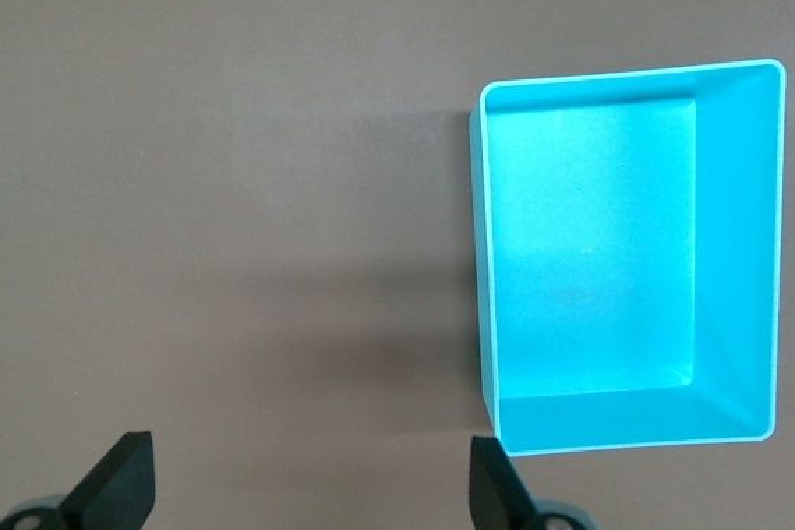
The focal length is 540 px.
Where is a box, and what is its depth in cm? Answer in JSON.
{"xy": [619, 260], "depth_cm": 54.4}
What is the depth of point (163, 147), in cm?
54.6
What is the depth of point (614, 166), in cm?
53.3
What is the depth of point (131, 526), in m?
0.14
